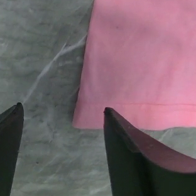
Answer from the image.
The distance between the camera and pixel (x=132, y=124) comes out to 8.9 inches.
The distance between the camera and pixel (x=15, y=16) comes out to 6.2 inches.
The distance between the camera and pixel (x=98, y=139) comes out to 8.8 inches.
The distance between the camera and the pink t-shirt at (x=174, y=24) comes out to 7.8 inches.
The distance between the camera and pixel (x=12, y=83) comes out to 6.9 inches.
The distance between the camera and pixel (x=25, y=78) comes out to 7.0 inches.
